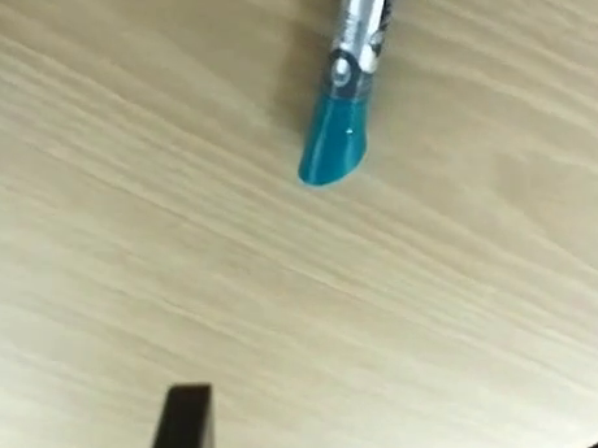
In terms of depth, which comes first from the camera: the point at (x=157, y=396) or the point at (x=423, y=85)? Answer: the point at (x=423, y=85)
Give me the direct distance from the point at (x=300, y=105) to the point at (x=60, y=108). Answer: 82 millimetres
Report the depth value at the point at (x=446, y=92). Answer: 327 millimetres
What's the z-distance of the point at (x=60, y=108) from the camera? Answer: 330 millimetres
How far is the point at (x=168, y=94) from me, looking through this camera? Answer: 326 millimetres
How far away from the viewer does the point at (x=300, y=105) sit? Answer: 330 millimetres
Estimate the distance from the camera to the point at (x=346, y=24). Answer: 294 millimetres
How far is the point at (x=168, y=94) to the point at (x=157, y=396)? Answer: 173 millimetres
